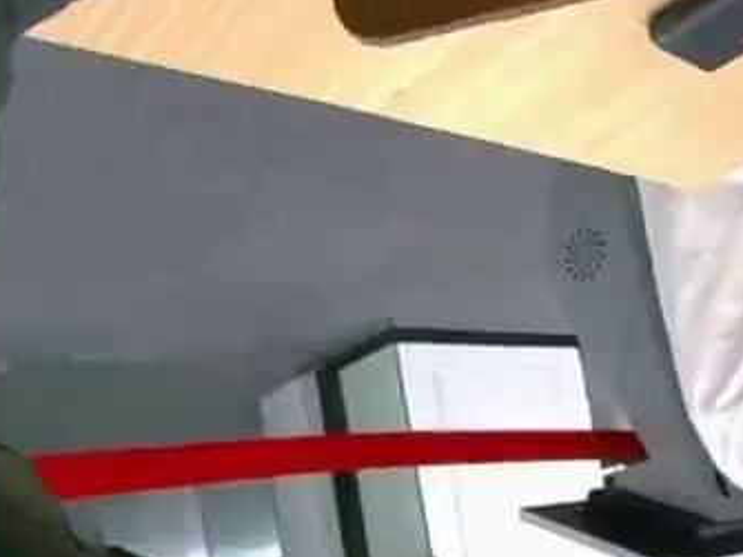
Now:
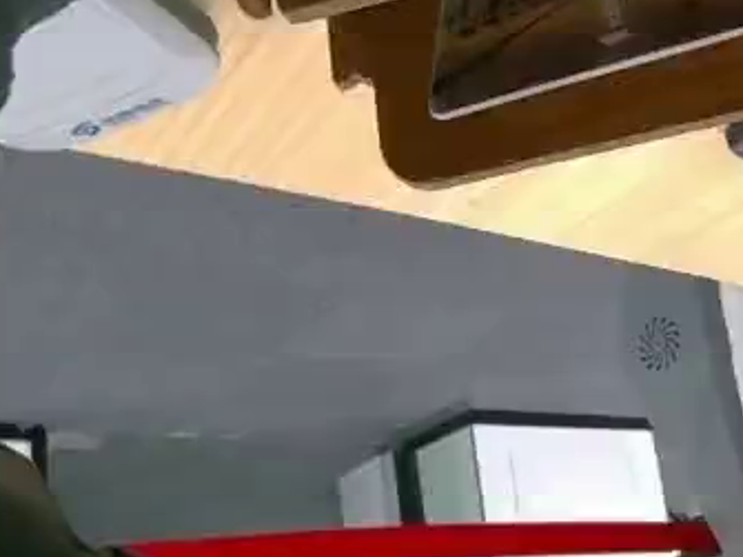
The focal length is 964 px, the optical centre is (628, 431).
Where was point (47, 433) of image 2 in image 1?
out of view
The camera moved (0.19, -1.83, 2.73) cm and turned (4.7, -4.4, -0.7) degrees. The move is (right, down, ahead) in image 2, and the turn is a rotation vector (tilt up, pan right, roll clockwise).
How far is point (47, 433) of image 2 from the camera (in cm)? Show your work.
Match in image 1: out of view, so can't triangulate
Estimated depth ≈ 303.3 cm
